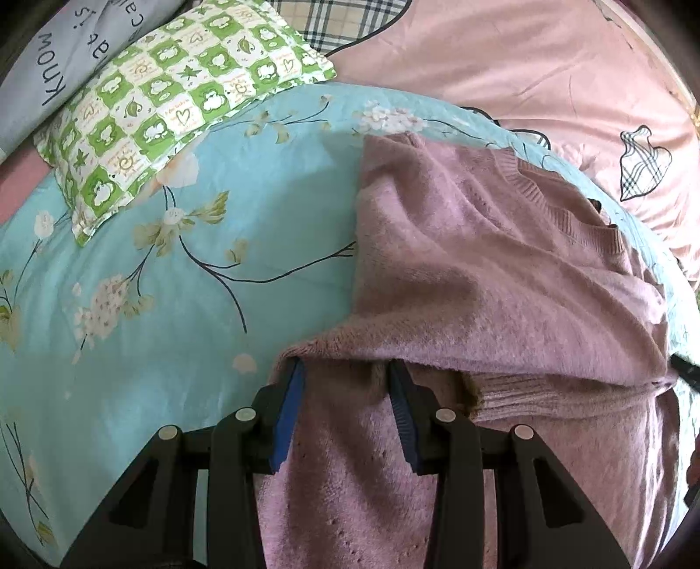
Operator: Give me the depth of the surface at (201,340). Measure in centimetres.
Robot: about 12.4 cm
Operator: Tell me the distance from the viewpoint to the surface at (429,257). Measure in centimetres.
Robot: about 13.2 cm
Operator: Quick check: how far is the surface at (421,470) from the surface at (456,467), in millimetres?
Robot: about 13 mm
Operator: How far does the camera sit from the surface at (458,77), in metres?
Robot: about 0.245 m
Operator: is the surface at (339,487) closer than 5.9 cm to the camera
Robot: no
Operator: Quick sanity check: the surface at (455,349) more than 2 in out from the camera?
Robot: yes
